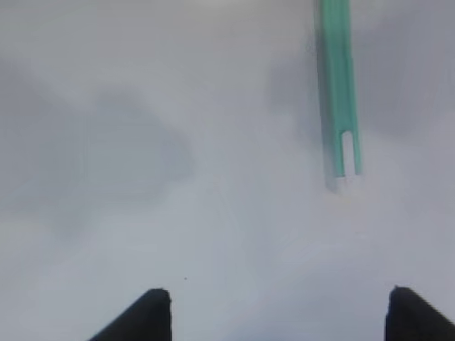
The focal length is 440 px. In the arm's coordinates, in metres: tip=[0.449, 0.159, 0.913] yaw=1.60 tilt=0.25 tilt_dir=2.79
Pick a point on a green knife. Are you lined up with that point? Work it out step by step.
Green knife: at (337, 99)
Spot straight below the gripper: (254, 224)
Offset right in the image ≈ 0.046 m
Offset up in the image ≈ 0.072 m
Image right, in the arm's axes = (cos(yaw), sin(yaw)) = (cos(1.60), sin(1.60)) = (-0.029, 1.000)
Image up, in the arm's axes = (-sin(yaw), cos(yaw)) = (-1.000, -0.029)
Move = offset right × image right + offset up × image up = 0.046 × (-0.029, 1.000) + 0.072 × (-1.000, -0.029) = (-0.073, 0.044) m
Target = tip + move = (0.449, 0.159) + (-0.073, 0.044) = (0.376, 0.203) m
Length of the move = √((-0.073)² + 0.044²) = 0.085 m
Lined up (within 0.02 m)? 0.085 ≥ 0.02, so no
